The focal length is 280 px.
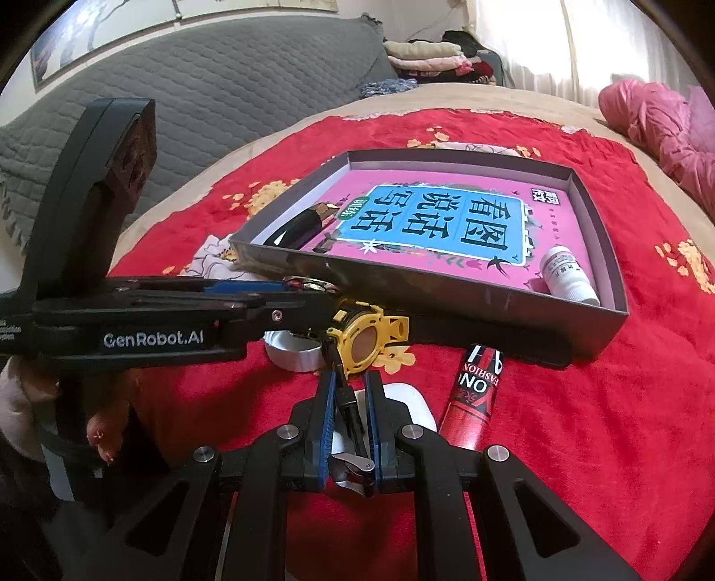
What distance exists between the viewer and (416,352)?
0.159 meters

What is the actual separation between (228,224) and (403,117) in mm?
472

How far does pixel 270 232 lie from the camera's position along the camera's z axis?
266 mm

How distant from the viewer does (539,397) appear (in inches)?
4.59

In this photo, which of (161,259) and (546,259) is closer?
(546,259)

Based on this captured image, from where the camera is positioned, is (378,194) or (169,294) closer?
(169,294)

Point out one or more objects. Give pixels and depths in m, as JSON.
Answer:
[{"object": "yellow-cased watch", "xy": [367, 340], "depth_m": 0.153}, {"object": "red spray can", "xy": [474, 393], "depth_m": 0.124}]

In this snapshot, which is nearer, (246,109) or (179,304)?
(179,304)

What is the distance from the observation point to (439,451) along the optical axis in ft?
0.220

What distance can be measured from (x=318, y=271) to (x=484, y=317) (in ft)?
0.373

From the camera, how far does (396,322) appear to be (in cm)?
16.2

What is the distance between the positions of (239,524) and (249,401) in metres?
0.119

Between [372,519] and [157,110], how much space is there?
928mm

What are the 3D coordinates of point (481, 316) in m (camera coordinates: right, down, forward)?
(0.074, 0.005, 0.146)

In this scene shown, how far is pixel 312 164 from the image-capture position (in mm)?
403

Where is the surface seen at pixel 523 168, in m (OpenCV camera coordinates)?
(0.196, -0.159, 0.244)

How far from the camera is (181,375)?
17.6cm

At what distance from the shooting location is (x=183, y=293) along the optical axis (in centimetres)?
8.8
